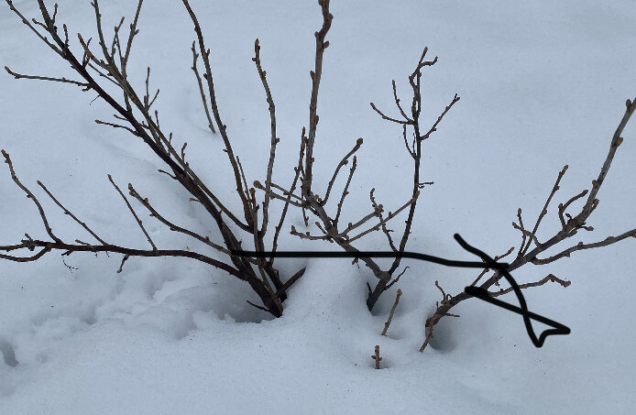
Between the small twig sticking out of snow at pixel x=391, y=312 and the bare branch at pixel x=48, y=79, the one that would be longer end to end is the bare branch.
In reality, the bare branch at pixel x=48, y=79 is 7 mm wide.
Width-wise, the brown branch at pixel x=272, y=132 comes in at 10 mm.
The image puts the bare branch at pixel x=48, y=79 at a depth of 1086 mm.
The depth of the brown branch at pixel x=272, y=132 is 1097 mm.
